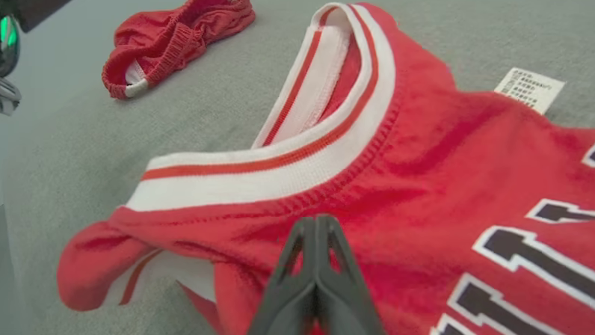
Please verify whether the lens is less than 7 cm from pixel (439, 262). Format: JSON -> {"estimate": false}
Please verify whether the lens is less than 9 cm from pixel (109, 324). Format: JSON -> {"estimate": false}
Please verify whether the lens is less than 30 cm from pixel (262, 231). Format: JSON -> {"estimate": true}
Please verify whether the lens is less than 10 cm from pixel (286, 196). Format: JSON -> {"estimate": false}
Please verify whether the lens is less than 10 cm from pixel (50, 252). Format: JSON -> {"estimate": false}
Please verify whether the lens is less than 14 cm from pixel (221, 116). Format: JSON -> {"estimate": false}
